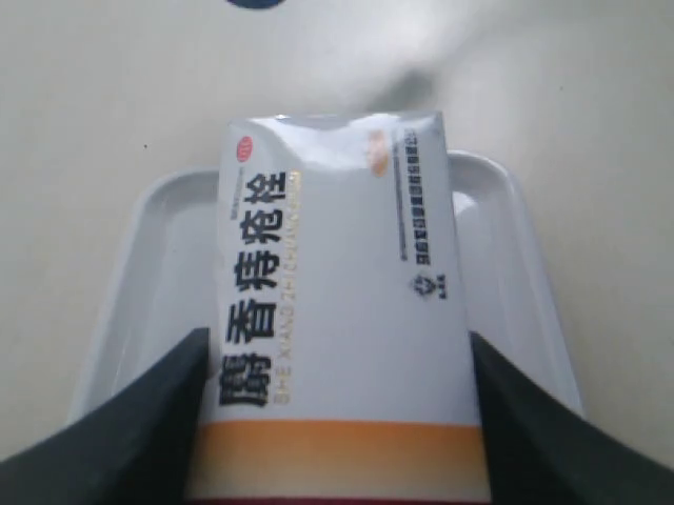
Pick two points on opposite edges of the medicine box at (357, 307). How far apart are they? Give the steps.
Physical size ≈ 4.8 cm
Edge pixels: (218, 307), (463, 307)
Apparent size = 463 - 218 = 245 px
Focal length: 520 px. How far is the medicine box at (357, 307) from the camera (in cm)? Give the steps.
Distance from the camera = focal length × physical size / apparent size = 520 × 4.8 / 245 = 10.2 cm
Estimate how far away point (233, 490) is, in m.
0.086
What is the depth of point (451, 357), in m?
0.097
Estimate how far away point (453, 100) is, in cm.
30.8
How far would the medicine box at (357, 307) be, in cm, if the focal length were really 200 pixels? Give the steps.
Distance from the camera = focal length × physical size / apparent size = 200 × 4.8 / 245 = 3.9 cm
